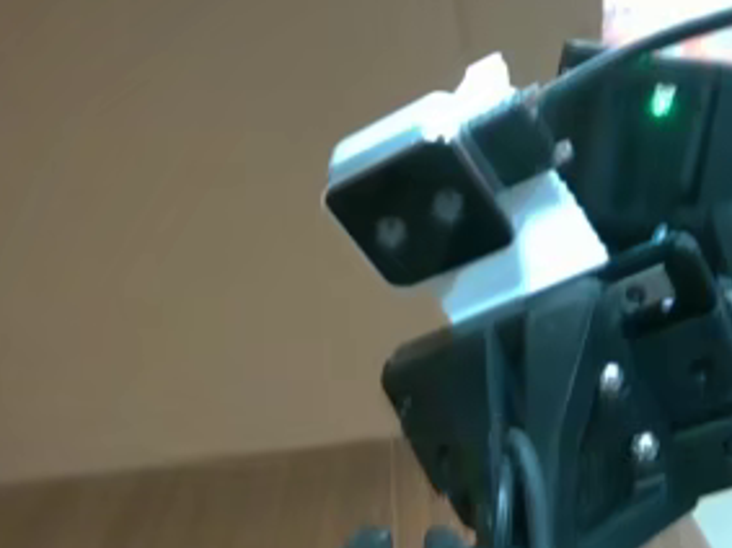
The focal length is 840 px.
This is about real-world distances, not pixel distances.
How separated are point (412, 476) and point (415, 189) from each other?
2.349 feet

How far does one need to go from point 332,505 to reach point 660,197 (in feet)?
2.161

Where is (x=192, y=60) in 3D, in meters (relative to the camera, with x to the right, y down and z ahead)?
(-0.172, -0.213, 0.847)

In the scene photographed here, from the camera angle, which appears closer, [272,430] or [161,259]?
[161,259]

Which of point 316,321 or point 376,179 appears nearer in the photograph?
point 376,179

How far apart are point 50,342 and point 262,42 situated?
1.357 feet

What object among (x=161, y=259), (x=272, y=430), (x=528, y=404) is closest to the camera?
(x=528, y=404)

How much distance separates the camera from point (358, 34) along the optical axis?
0.831 metres

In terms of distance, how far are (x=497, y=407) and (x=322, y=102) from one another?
26.70 inches

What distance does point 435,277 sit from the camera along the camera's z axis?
0.795 ft

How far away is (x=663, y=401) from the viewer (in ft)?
0.744

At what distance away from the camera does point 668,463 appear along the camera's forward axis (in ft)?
0.713

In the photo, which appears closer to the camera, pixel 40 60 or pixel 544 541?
pixel 544 541

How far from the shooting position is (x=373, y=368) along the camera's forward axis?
954 millimetres

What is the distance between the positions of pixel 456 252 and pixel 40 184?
2.489 feet

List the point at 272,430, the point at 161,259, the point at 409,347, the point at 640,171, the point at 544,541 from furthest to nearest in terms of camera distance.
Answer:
the point at 272,430 → the point at 161,259 → the point at 640,171 → the point at 409,347 → the point at 544,541

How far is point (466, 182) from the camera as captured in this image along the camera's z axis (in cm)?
22.5

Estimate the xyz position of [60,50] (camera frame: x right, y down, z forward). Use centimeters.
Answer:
(-30.2, -22.2, 84.6)

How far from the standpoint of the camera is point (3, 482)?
102.3 centimetres

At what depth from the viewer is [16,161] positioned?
88.8 centimetres

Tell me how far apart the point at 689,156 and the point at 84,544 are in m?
0.789

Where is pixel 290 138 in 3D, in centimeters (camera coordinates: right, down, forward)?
(-7.6, -14.0, 87.0)

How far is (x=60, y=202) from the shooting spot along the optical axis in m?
0.902
